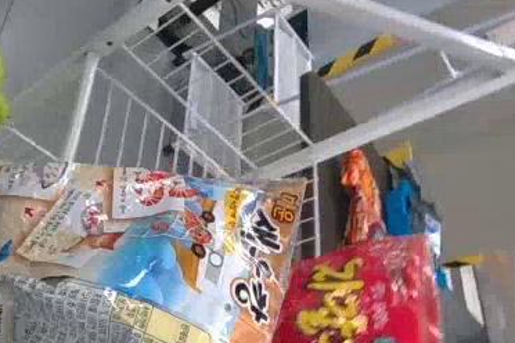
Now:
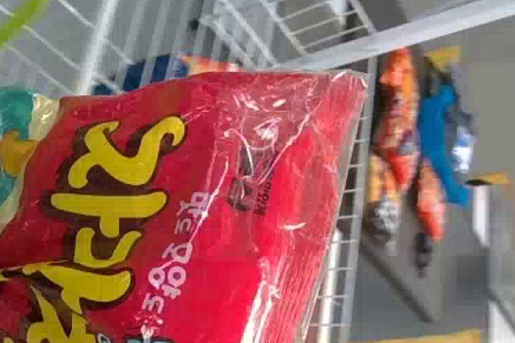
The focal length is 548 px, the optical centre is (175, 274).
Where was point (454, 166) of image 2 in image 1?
[427, 251]
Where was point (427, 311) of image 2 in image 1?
out of view
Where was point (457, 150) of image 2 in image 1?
[427, 235]
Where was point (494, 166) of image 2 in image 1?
[469, 247]
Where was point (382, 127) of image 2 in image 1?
[350, 223]
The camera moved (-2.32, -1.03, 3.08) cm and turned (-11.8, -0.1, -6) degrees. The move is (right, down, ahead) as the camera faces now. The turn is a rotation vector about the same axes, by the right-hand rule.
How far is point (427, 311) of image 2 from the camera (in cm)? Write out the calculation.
In image 1: out of view, so can't triangulate
Depth: about 157.1 cm
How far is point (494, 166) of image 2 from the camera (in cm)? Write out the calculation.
In image 1: (469, 247)
Lens distortion: small
With the camera's turn undone = (469, 247) rotated by (11.8, 0.1, 6) degrees = (485, 164)
Disparity in x = 485 - 494 = -9 px, too small to triangulate
Depth: about 220.0 cm
